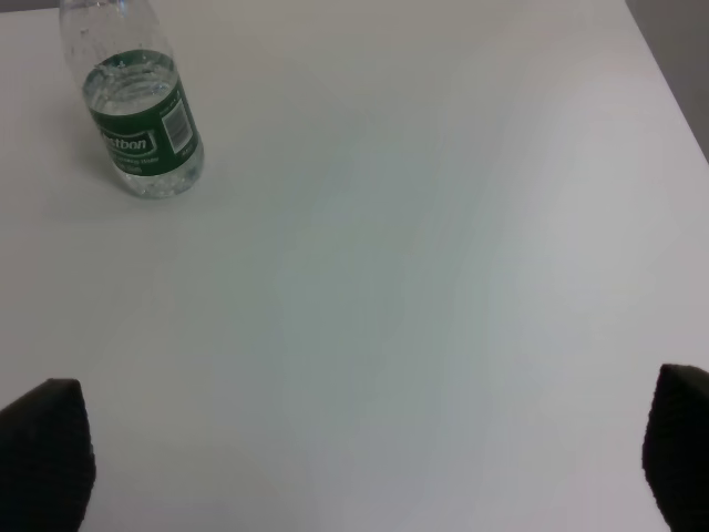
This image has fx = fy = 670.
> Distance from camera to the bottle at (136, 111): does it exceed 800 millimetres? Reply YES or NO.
NO
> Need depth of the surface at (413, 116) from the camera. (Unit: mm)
The camera is 489 millimetres from the surface at (413, 116).
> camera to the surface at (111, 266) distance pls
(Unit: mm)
Estimated at 418 millimetres.
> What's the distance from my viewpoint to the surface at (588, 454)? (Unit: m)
0.334 metres, roughly.
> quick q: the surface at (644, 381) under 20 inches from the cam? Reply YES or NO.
YES
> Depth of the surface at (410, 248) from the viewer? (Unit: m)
Looks like 0.411 metres.
